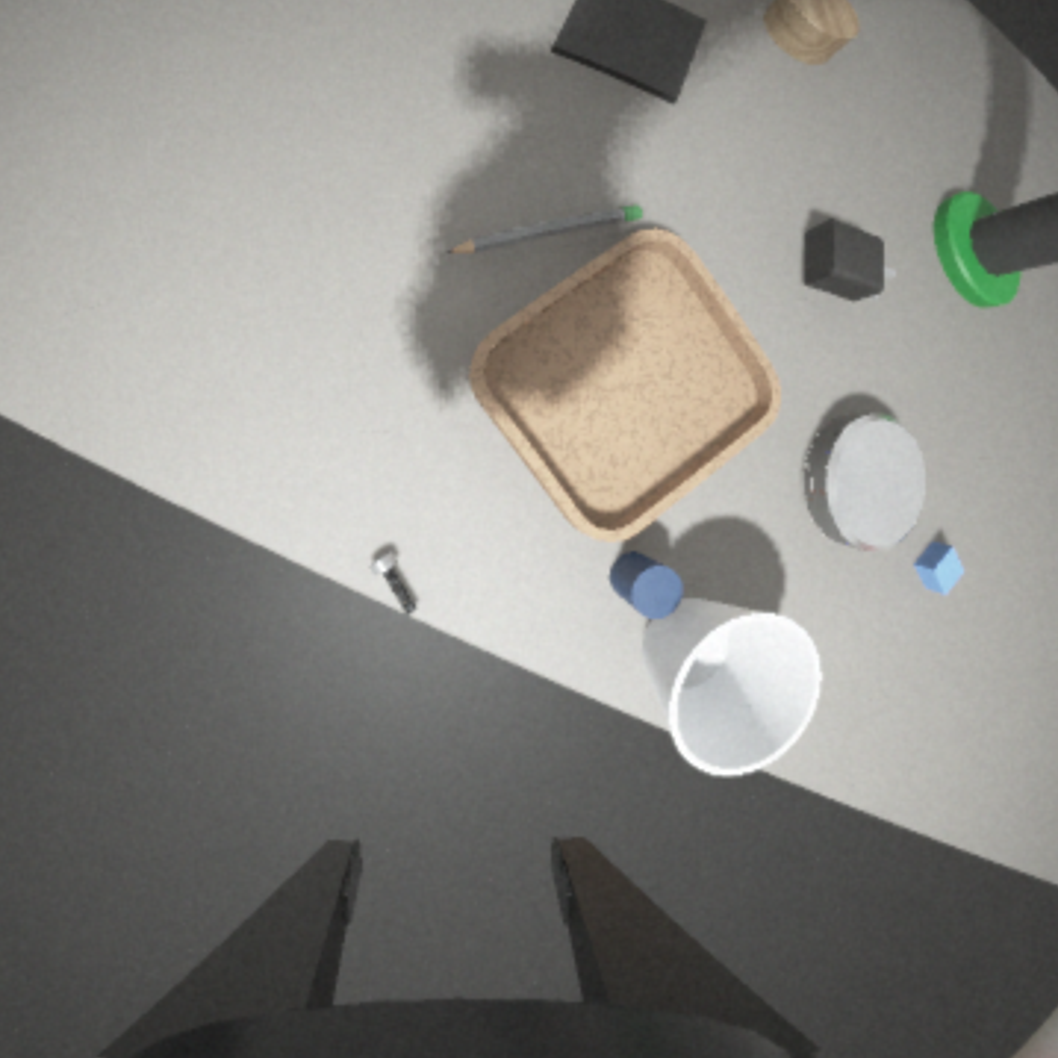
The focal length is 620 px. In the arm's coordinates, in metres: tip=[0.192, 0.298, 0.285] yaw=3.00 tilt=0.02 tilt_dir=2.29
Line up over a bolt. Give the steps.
Bolt: at (393, 582)
Where the gripper would land: (446, 598)
Gap right in the image ≈ -0.029 m
Gap up in the image ≈ 0.013 m
Image right, in the arm's axes = (cos(yaw), sin(yaw)) = (cos(3.00), sin(3.00)) = (-0.990, 0.141)
Image up, in the arm's axes = (-sin(yaw), cos(yaw)) = (-0.141, -0.990)
Move = gap right × image right + gap up × image up = -0.029 × (-0.990, 0.141) + 0.013 × (-0.141, -0.990) = (0.027, -0.017) m
Goal = tip + move = (0.192, 0.298) + (0.027, -0.017) = (0.219, 0.281) m
Length of the move = √(0.027² + (-0.017)²) = 0.032 m
Lined up already (within 0.02 m)? 0.032 ≥ 0.02, so no
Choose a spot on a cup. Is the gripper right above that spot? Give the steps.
Cup: at (732, 682)
Where the gripper would land: (446, 598)
Gap right in the image ≈ 0.172 m
Gap up in the image ≈ -0.050 m
Image right, in the arm's axes = (cos(yaw), sin(yaw)) = (cos(3.00), sin(3.00)) = (-0.990, 0.141)
Image up, in the arm's axes = (-sin(yaw), cos(yaw)) = (-0.141, -0.990)
Move = gap right × image right + gap up × image up = 0.172 × (-0.990, 0.141) + (-0.050) × (-0.141, -0.990) = (-0.163, 0.074) m
Goal = tip + move = (0.192, 0.298) + (-0.163, 0.074) = (0.029, 0.372) m
Length of the move = √((-0.163)² + 0.074²) = 0.179 m
Lined up (within 0.02 m)? 0.179 ≥ 0.02, so no
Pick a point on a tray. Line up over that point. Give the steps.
Tray: at (626, 384)
Where the gripper would land: (446, 598)
Gap right in the image ≈ 0.103 m
Gap up in the image ≈ 0.123 m
Image right, in the arm's axes = (cos(yaw), sin(yaw)) = (cos(3.00), sin(3.00)) = (-0.990, 0.141)
Image up, in the arm's axes = (-sin(yaw), cos(yaw)) = (-0.141, -0.990)
Move = gap right × image right + gap up × image up = 0.103 × (-0.990, 0.141) + 0.123 × (-0.141, -0.990) = (-0.119, -0.107) m
Goal = tip + move = (0.192, 0.298) + (-0.119, -0.107) = (0.073, 0.191) m
Length of the move = √((-0.119)² + (-0.107)²) = 0.160 m
Lined up already (within 0.02 m)? 0.160 ≥ 0.02, so no
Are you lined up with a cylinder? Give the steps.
Cylinder: at (646, 584)
Where the gripper would land: (446, 598)
Gap right in the image ≈ 0.103 m
Gap up in the image ≈ 0.017 m
Image right, in the arm's axes = (cos(yaw), sin(yaw)) = (cos(3.00), sin(3.00)) = (-0.990, 0.141)
Image up, in the arm's axes = (-sin(yaw), cos(yaw)) = (-0.141, -0.990)
Move = gap right × image right + gap up × image up = 0.103 × (-0.990, 0.141) + 0.017 × (-0.141, -0.990) = (-0.104, -0.002) m
Goal = tip + move = (0.192, 0.298) + (-0.104, -0.002) = (0.088, 0.296) m
Length of the move = √((-0.104)² + (-0.002)²) = 0.104 m
Lined up (within 0.02 m)? 0.104 ≥ 0.02, so no
